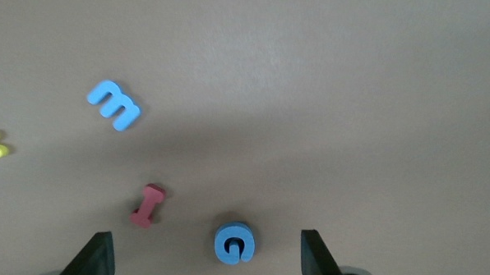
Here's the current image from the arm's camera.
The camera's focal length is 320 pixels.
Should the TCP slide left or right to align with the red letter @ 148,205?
Left
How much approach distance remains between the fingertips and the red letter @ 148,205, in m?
Approximately 0.077m
